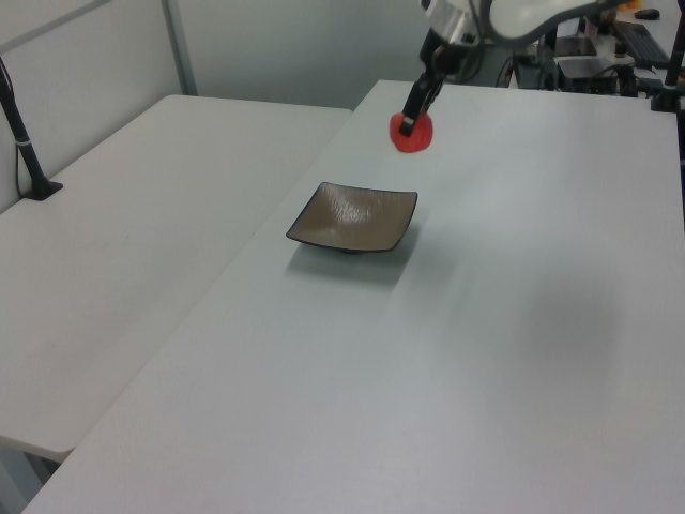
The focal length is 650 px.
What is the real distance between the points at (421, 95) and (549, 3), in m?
0.256
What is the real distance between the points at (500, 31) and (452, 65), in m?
0.163
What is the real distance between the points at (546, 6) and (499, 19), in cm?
6.1
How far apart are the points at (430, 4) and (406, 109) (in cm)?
16.7
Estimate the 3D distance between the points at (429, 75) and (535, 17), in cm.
22.8
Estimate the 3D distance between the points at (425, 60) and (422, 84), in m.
0.040
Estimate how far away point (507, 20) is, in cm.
87.3
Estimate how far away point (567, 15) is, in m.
0.854
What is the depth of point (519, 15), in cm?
86.4
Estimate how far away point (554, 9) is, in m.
0.853
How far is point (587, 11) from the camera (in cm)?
84.5
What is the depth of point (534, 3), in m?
0.854
